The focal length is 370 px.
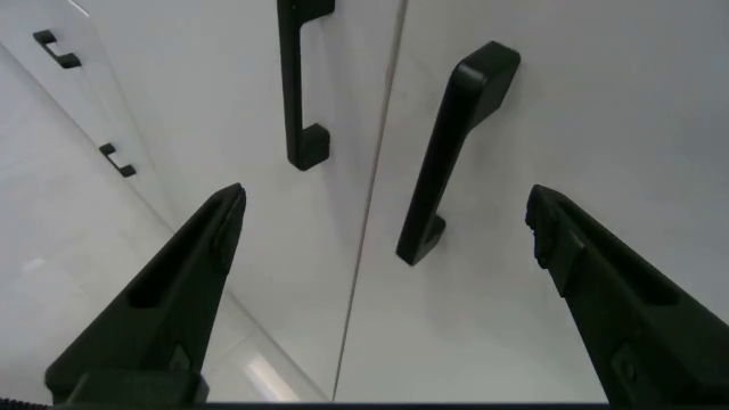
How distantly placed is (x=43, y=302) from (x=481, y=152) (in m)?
0.901

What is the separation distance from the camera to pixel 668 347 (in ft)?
0.210

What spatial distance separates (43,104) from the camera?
1066 mm

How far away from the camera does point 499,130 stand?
0.123 m

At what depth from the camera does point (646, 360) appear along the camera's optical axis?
2.74 inches

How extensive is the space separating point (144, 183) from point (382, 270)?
605 millimetres

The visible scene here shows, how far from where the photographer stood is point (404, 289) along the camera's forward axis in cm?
21.4

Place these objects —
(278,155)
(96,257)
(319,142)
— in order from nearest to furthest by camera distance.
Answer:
(319,142) → (278,155) → (96,257)

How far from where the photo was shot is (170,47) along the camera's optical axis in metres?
0.259

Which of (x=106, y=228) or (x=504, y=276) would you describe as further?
(x=106, y=228)

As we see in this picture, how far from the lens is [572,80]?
0.329ft

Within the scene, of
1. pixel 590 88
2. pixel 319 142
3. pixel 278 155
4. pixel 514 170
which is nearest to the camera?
pixel 590 88

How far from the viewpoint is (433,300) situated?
0.201 m

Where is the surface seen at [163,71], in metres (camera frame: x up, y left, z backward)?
(0.106, 0.157, -0.293)

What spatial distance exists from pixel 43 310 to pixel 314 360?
61.1 centimetres

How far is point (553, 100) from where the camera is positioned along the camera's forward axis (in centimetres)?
10.7

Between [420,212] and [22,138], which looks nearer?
[420,212]

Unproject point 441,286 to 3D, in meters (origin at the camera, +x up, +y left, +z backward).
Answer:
(-0.041, -0.040, -0.190)

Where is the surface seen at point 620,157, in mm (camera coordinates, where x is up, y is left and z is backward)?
(13, -71, -102)

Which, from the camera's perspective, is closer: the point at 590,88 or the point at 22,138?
the point at 590,88

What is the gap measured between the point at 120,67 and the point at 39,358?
588 mm

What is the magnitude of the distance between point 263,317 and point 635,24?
522 millimetres

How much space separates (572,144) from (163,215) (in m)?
0.737
